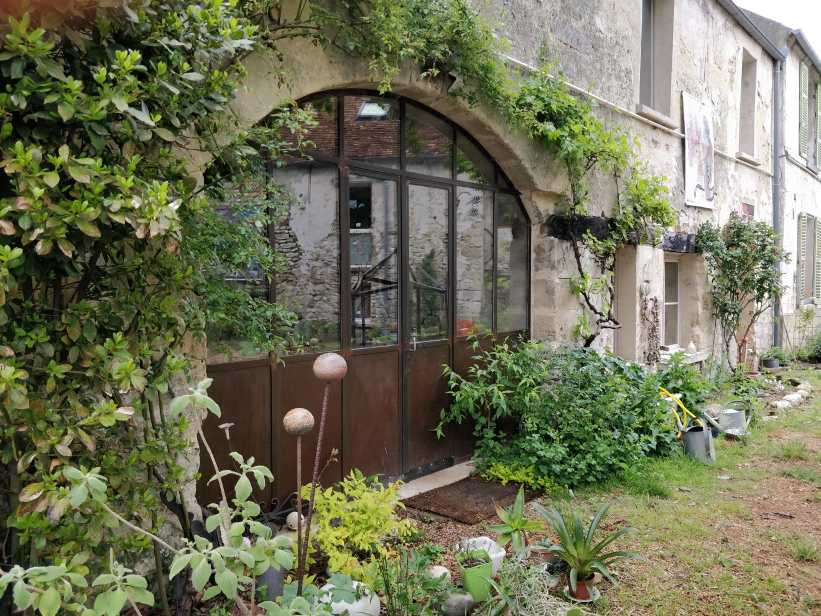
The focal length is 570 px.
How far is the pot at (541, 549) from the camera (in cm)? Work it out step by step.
Edges: (527, 556), (555, 556)
True span ~ 14.9 cm
Span in pixels = 555 - 527 = 28 px
Depth = focal length * true span / span in pixels = 570 * 14.9 / 28 = 303.3 cm
